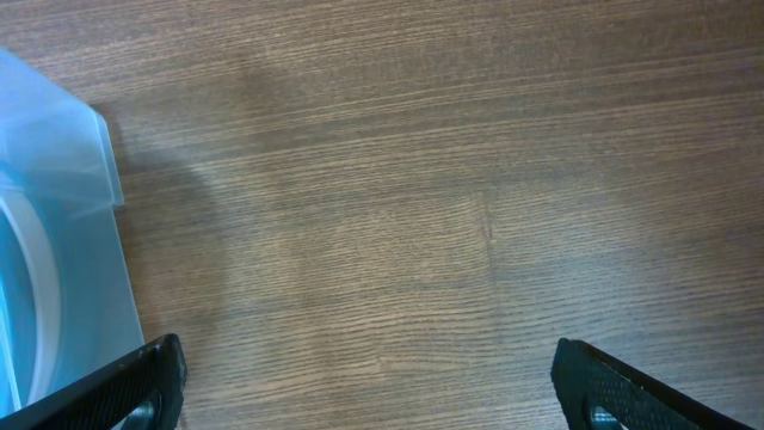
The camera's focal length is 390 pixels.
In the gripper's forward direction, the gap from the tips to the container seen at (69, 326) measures 6.6 centimetres.
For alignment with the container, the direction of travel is left.
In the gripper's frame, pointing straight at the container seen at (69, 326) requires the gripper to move down.
